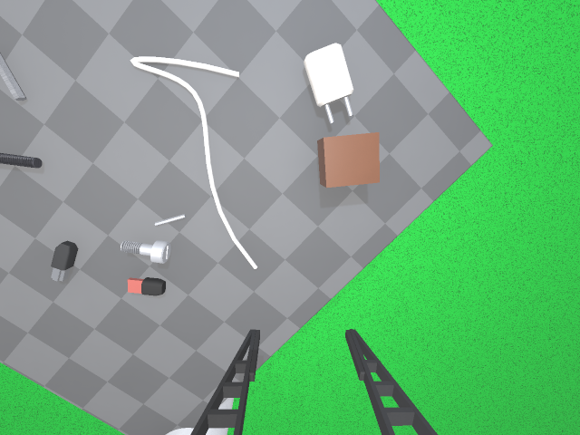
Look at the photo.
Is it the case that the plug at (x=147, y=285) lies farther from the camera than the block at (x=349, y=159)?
yes
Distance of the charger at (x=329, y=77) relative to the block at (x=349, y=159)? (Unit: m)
0.075 meters
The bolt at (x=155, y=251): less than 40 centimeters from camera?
yes
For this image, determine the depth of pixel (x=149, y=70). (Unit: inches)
8.8 inches
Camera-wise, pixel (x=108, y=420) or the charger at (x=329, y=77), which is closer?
the charger at (x=329, y=77)
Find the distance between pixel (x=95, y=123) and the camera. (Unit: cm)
23.6 centimeters
